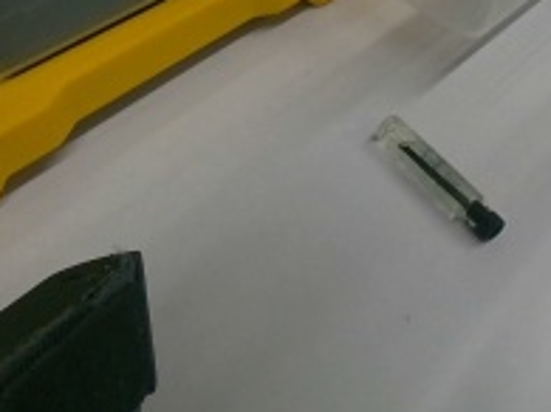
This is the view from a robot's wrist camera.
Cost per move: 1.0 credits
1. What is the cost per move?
The cost per move is 1.0 credits.
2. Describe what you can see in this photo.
A small clear vial with a black cap lies on a plain white surface. Part of a yellow object with a grey area shows at the top left, and a dark, angular gripper finger comes in from the bottom left. Something pale and translucent is partly visible at the top right.
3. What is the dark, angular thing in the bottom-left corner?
A gripper finger
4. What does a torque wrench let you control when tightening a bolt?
How much torque is applied
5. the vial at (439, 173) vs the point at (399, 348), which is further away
the vial at (439, 173)
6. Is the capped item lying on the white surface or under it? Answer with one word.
On
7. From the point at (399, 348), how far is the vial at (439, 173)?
about 5.8 centimetres
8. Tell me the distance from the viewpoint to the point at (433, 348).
about 15.7 centimetres
